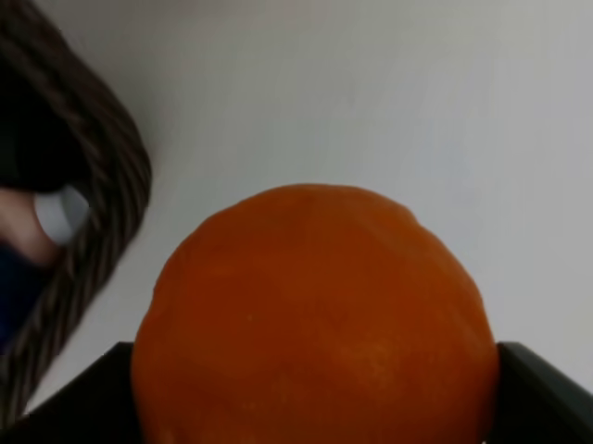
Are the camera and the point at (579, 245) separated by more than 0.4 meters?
No
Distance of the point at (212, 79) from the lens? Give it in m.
0.252 meters
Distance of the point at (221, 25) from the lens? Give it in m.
0.247 meters
